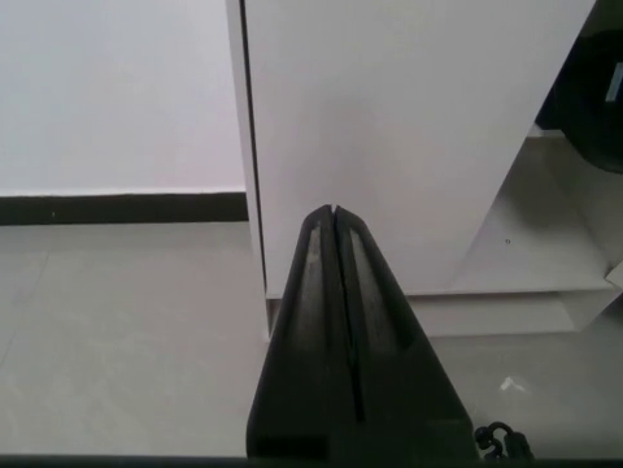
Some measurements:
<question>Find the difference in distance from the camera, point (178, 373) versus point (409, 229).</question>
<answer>13.6 cm</answer>
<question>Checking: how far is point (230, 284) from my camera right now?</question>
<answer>63.8 cm</answer>
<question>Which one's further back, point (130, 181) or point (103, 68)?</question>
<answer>point (130, 181)</answer>
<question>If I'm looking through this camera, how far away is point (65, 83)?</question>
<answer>53.0 cm</answer>
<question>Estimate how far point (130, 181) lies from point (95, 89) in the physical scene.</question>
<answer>15.1 cm</answer>
